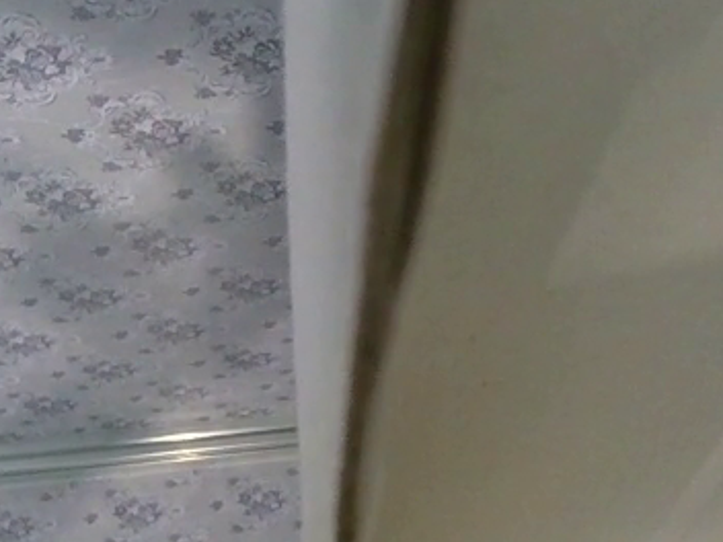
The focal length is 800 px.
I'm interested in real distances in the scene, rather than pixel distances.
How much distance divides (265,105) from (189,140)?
0.056 m

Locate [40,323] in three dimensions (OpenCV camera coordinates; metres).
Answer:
(-0.267, 0.043, 0.652)

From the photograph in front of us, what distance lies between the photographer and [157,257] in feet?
2.012

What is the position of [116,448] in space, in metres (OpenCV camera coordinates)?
(-0.261, 0.189, 0.831)

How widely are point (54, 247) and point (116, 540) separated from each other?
358 mm

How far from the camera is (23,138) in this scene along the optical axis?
0.498m

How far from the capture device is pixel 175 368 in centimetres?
74.4

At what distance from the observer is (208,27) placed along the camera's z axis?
1.516 feet

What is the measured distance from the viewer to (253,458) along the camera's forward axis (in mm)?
860

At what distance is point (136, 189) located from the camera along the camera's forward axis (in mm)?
551

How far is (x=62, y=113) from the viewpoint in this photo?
48.9cm

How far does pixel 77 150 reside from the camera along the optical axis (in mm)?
515

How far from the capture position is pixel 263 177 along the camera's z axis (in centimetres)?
56.3

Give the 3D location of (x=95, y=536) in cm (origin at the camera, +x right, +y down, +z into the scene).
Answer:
(-27.1, 27.1, 78.6)
